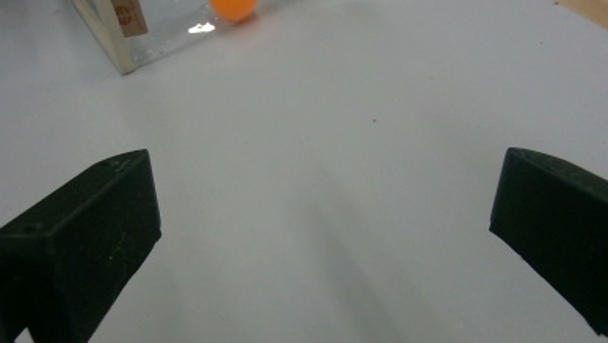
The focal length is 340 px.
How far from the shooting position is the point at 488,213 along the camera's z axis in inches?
7.62

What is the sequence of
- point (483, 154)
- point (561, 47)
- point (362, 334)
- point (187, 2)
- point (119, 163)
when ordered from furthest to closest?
point (187, 2) → point (561, 47) → point (483, 154) → point (362, 334) → point (119, 163)

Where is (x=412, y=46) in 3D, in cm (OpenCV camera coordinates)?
(8.5, -9.8, 26.5)

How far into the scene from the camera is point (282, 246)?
18.8 cm

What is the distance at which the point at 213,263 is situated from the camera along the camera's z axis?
185 mm

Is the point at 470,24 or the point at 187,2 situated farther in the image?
the point at 187,2

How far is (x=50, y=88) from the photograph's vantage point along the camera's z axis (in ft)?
0.844

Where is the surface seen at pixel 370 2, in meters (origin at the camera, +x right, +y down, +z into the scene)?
(0.058, -0.147, 0.294)

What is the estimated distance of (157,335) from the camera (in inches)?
6.60

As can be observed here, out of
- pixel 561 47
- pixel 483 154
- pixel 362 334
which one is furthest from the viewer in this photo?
pixel 561 47

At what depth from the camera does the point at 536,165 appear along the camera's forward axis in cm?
7.6

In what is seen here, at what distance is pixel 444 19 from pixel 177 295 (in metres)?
0.282

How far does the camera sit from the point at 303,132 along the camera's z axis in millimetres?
227

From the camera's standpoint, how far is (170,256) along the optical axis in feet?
0.616

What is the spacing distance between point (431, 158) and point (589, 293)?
0.493 ft

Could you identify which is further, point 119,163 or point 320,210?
point 320,210

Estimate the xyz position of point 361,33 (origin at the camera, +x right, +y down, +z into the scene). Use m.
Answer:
(0.046, -0.112, 0.275)

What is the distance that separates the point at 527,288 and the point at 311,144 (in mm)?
142

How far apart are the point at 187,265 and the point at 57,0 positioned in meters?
0.302

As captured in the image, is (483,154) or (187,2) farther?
(187,2)

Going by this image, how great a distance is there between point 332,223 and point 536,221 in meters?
0.124

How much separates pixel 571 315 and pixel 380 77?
0.178 m

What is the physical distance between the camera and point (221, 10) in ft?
0.889
